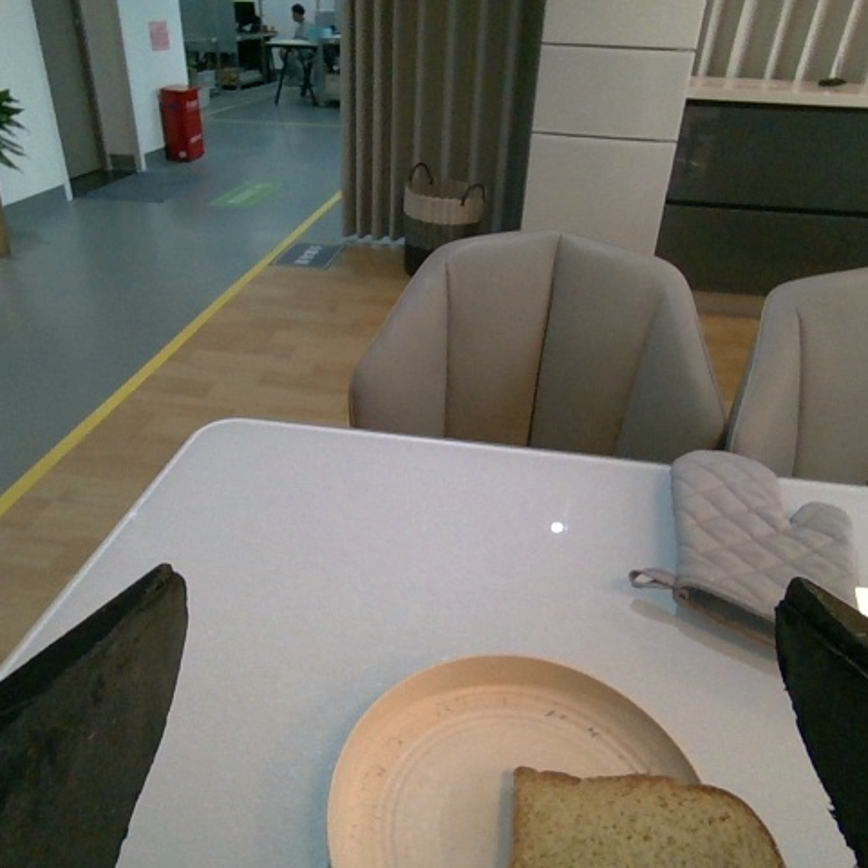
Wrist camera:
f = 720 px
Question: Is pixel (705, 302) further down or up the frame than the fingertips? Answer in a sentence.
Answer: In the frame, pixel (705, 302) appears further up.

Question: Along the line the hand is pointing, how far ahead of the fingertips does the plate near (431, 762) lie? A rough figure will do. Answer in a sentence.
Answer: The approach-axis offset between the TCP and the plate near (431, 762) is 9 in.

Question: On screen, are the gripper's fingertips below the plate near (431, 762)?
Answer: No.

